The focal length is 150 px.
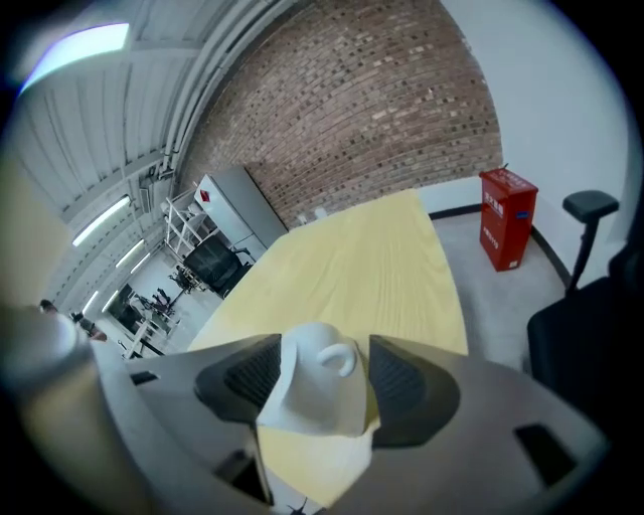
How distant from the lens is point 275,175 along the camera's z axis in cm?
159.3

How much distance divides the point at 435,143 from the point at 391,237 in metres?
1.334

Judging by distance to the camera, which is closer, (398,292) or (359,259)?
(398,292)

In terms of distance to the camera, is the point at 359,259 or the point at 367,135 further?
the point at 367,135

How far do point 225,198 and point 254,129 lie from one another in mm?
823

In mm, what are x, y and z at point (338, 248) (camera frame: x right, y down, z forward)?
(33, -23, 337)

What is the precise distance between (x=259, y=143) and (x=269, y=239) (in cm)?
112.7

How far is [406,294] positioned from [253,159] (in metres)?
2.057

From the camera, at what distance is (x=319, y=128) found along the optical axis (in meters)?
1.117

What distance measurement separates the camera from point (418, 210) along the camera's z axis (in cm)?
28.7

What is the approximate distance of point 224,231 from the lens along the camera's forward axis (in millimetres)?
1689

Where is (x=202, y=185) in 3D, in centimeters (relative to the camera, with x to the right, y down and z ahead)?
(-128.3, -78.2, 126.4)

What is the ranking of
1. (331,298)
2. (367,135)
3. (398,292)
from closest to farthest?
(398,292), (331,298), (367,135)

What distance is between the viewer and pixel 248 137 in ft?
4.369

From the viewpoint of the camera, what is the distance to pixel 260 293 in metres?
0.367

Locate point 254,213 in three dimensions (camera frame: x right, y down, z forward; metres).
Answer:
(-0.817, -0.534, 1.647)

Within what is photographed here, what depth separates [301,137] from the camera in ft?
3.997

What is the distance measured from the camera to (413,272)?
0.189m

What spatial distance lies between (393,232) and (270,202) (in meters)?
1.961

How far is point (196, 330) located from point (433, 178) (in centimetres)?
494.1

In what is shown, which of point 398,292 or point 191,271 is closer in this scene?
point 398,292

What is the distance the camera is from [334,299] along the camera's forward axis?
0.230m

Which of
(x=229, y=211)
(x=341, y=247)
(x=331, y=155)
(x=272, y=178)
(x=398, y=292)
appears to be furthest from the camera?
(x=272, y=178)
